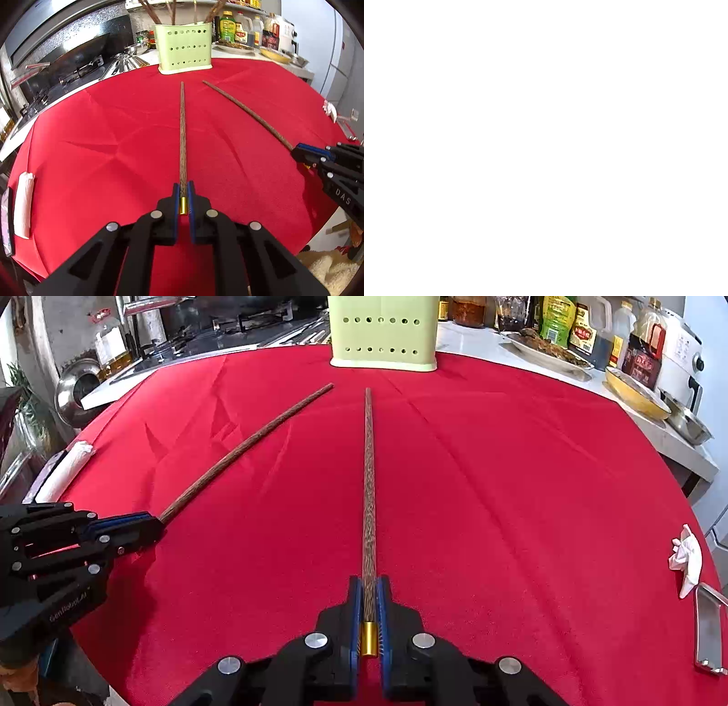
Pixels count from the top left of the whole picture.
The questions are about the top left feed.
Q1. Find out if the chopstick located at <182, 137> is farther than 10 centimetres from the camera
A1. yes

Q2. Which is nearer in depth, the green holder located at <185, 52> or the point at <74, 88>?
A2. Should be the green holder located at <185, 52>.

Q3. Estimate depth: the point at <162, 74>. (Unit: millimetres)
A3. Roughly 314 millimetres from the viewpoint.

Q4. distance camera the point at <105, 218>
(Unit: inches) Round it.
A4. 5 inches or so.

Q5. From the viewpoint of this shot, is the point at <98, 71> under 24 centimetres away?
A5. no

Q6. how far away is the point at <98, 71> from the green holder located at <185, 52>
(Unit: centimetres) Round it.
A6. I get 41 centimetres.

